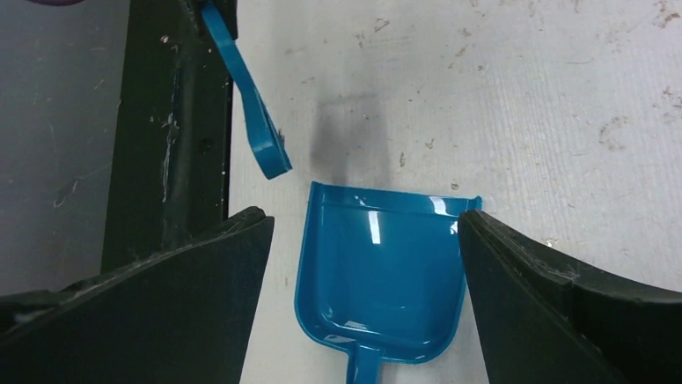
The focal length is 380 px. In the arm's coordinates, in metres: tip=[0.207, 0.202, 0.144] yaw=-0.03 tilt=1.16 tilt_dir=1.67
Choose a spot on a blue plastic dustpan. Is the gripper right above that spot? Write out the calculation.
Blue plastic dustpan: at (379, 289)
Where the gripper would land: (419, 244)
Offset right in the image ≈ -0.030 m
Offset up in the image ≈ -0.031 m
Image right, in the arm's axes = (cos(yaw), sin(yaw)) = (cos(-0.03), sin(-0.03)) = (1.000, -0.030)
Image up, in the arm's axes = (-sin(yaw), cos(yaw)) = (0.030, 1.000)
Move = offset right · image right + offset up · image up = -0.030 · (1.000, -0.030) + (-0.031) · (0.030, 1.000) = (-0.031, -0.030) m
Goal = tip + move = (0.207, 0.202) + (-0.031, -0.030) = (0.176, 0.172) m
Length of the move = √((-0.031)² + (-0.030)²) = 0.043 m
Lined up (within 0.02 m)? 0.043 ≥ 0.02, so no
